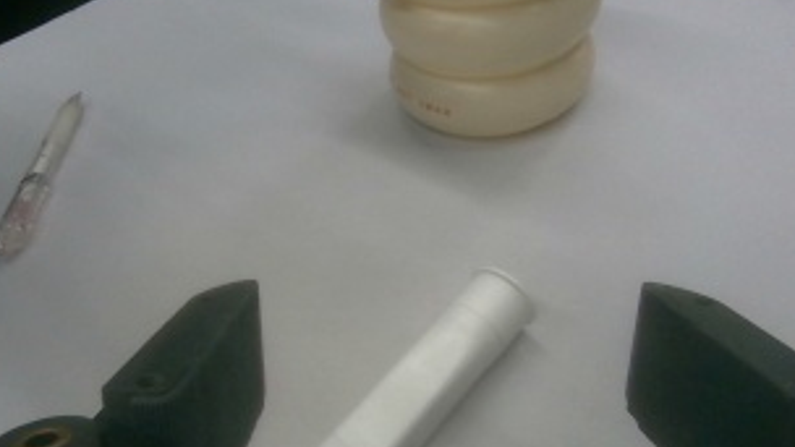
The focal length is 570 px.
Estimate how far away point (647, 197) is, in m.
0.240
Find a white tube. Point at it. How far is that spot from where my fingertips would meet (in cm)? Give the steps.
Where the fingertips would meet: pixel (438, 321), depth ≈ 11.2 cm
White tube: pixel (424, 385), depth ≈ 17.3 cm
Forward = object depth − fingertip depth = 17.3 − 11.2 = 6.1 cm
Right of the fingertips ≈ 0.1 cm
Down from the fingertips ≈ 2.4 cm
Total distance = √(forward² + right² + down²) = √(6.1² + 0.1² + 2.4²) = 6.6 cm
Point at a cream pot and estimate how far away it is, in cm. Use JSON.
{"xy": [492, 43], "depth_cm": 23.5}
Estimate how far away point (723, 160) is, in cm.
24.7
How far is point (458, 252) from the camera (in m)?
0.235
